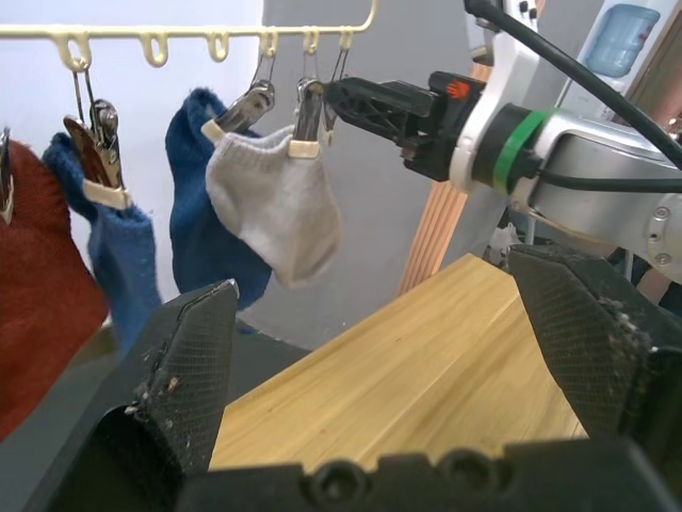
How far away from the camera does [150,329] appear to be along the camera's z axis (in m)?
0.07

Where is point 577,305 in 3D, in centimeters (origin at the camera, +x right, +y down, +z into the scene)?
(4.2, 1.0, 7.6)

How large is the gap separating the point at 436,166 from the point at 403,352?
228 mm

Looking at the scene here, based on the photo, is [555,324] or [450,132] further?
[450,132]

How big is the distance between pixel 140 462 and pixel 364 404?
315 millimetres

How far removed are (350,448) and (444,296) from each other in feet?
0.82

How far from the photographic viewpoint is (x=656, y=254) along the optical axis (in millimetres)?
208

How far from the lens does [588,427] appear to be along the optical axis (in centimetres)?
7.6

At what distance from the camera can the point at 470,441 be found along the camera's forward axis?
35.0cm

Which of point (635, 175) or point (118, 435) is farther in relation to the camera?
point (635, 175)

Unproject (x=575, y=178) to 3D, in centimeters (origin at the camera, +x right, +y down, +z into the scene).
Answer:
(11.7, -3.7, 21.2)

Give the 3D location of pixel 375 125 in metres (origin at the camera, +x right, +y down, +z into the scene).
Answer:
(0.019, -0.077, 0.254)

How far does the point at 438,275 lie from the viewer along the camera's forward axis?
55.1cm

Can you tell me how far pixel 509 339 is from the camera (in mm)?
466

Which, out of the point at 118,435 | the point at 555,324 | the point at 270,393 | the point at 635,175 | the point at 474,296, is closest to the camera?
the point at 118,435

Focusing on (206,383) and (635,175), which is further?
(635,175)

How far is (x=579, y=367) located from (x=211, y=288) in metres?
0.08

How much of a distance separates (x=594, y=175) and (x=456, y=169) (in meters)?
0.07

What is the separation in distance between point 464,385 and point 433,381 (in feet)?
0.10

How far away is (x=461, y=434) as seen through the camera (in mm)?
353

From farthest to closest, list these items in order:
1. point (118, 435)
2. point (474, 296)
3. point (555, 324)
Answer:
point (474, 296), point (555, 324), point (118, 435)

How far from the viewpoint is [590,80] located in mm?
185

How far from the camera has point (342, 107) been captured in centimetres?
25.4
